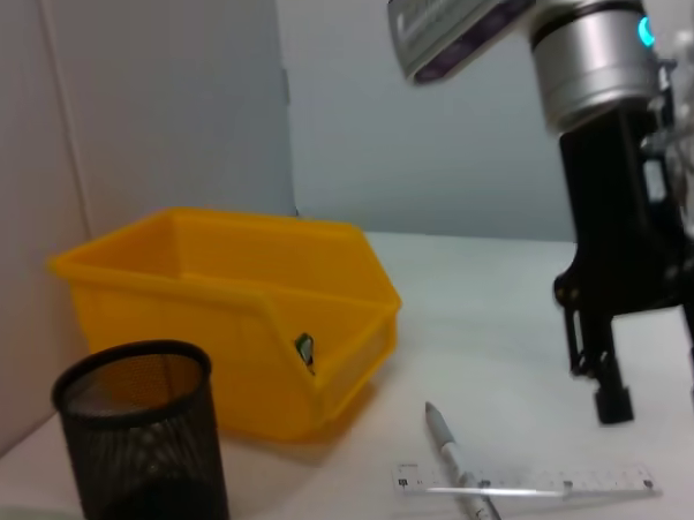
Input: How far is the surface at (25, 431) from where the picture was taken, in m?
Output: 0.517 m
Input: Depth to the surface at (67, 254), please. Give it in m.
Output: 0.517 m
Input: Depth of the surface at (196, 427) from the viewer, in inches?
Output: 14.5 in
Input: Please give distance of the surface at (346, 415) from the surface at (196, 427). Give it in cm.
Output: 16.9 cm
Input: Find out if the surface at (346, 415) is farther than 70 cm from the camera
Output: no
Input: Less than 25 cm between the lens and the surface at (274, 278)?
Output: no
